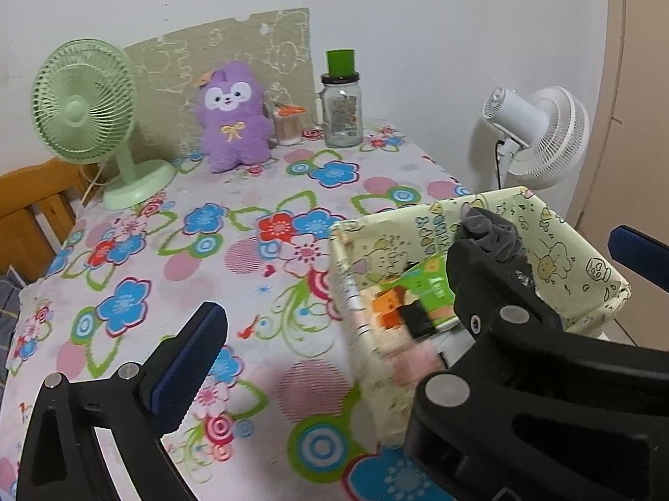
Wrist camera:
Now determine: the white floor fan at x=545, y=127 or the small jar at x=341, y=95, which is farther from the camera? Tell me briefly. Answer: The more distant is the white floor fan.
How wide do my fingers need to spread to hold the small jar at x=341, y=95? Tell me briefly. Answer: roughly 7.1 cm
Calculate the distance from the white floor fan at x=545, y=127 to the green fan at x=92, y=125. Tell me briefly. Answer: Looks like 92.3 cm.
